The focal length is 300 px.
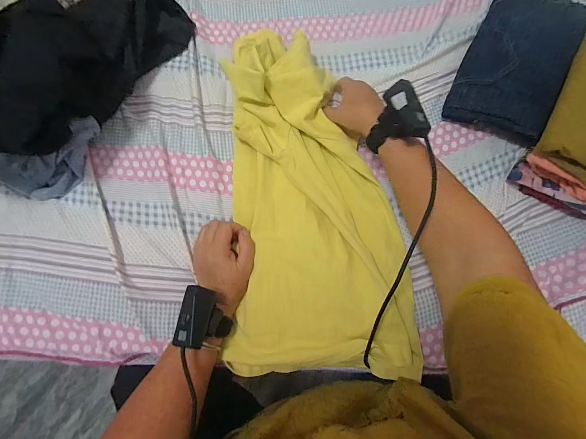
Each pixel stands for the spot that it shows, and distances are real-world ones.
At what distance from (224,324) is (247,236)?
12.1 centimetres

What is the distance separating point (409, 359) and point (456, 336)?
122mm

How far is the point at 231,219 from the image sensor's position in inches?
17.92

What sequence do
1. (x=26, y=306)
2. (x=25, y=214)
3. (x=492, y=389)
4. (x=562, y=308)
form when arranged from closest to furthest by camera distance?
(x=492, y=389)
(x=562, y=308)
(x=26, y=306)
(x=25, y=214)

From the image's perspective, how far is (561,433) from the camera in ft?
0.558

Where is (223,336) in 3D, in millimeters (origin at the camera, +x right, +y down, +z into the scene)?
(-90, 153, 388)

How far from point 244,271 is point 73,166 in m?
0.305

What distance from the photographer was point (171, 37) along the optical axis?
52.4cm

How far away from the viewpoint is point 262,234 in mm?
428

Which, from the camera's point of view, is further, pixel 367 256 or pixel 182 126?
pixel 182 126

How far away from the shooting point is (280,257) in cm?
41.4

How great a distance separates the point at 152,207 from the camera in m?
0.455

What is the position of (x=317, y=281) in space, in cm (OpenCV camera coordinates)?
(3.4, 8.6, 40.3)

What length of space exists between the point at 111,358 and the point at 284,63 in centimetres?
48.9

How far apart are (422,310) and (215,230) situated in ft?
0.998

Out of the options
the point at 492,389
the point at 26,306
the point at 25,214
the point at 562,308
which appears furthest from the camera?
the point at 25,214

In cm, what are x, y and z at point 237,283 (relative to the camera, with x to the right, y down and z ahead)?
(-7.3, 8.7, 39.8)

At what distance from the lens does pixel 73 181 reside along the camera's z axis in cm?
46.4

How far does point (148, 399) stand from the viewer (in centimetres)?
32.5

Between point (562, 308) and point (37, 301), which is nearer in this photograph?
point (562, 308)

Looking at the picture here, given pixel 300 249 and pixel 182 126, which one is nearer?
pixel 300 249

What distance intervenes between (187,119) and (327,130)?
0.230 metres

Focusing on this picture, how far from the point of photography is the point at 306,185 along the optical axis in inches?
17.22
